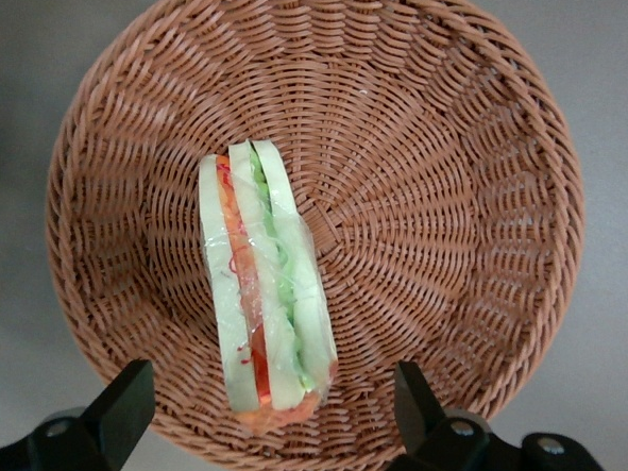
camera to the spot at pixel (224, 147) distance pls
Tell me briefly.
The spot at pixel (224, 147) sits 10.2 in from the camera.

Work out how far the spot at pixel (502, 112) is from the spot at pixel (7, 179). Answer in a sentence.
The distance of the spot at pixel (502, 112) from the spot at pixel (7, 179) is about 12.4 in.

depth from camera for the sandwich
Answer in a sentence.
Relative to the camera, the sandwich sits at a depth of 7.1 in.

